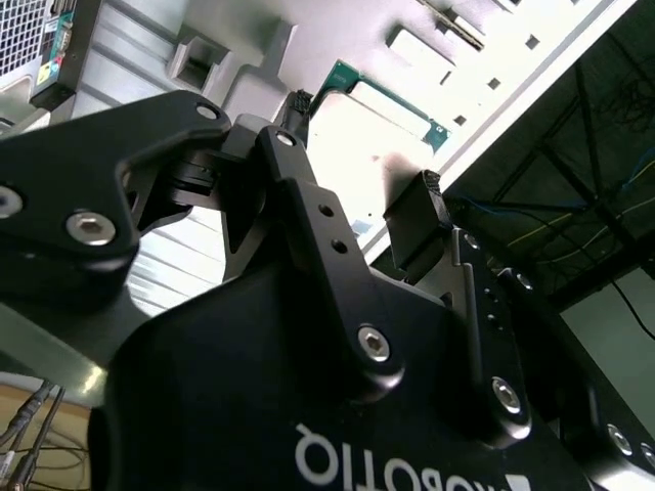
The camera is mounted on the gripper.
Looking at this photo, what's the depth of the spot at [106, 446]? Give it in inches. Answer: 2.0 in
Looking at this photo, what's the depth of the spot at [505, 174]? Give it in inches. Answer: 52.3 in
Looking at this photo, what's the depth of the spot at [575, 247]? Give it in inches. Answer: 60.4 in
Looking at this photo, what's the depth of the spot at [140, 347]? Give it in inches. Answer: 2.3 in
Looking at this photo, what's the depth of the spot at [253, 134]? Give it in inches. Answer: 4.8 in
Looking at this photo, what's the depth of the spot at [146, 238]? Give it in inches. Answer: 17.9 in
